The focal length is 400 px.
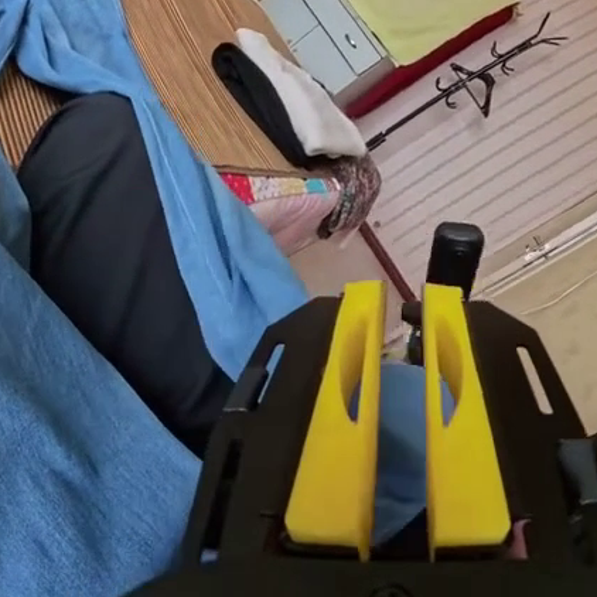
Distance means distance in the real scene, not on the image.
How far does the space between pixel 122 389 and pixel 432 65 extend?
140.62 inches

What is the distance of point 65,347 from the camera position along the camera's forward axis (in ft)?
0.941

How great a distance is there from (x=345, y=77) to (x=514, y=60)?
1.504 m

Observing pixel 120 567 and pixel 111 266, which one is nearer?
pixel 120 567

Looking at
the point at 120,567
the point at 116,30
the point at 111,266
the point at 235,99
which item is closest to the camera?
the point at 120,567

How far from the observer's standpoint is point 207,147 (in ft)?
2.854

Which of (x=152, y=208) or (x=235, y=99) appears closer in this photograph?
(x=152, y=208)

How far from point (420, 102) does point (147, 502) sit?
11.986 feet

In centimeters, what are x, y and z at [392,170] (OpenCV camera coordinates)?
(83.8, -120.1, 352.5)

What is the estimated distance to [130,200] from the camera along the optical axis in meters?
0.404

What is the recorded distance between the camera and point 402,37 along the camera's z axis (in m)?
2.731

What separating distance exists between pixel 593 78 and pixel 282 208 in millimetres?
3326

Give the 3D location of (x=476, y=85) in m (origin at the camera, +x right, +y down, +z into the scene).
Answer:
(1.410, -1.837, 2.852)

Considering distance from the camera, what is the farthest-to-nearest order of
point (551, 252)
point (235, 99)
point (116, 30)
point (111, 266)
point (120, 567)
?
point (551, 252)
point (235, 99)
point (116, 30)
point (111, 266)
point (120, 567)

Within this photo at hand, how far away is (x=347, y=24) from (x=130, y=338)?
3192 mm

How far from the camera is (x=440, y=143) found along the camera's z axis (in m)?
3.247

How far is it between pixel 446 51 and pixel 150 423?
137.83 inches

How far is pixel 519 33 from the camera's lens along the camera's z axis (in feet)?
8.612

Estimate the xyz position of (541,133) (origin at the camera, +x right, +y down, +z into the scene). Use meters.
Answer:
(2.036, -1.476, 2.835)

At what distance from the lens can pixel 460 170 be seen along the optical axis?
3255 mm

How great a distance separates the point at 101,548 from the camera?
211 mm

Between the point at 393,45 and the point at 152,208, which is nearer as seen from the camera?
the point at 152,208

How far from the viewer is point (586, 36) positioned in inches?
93.82
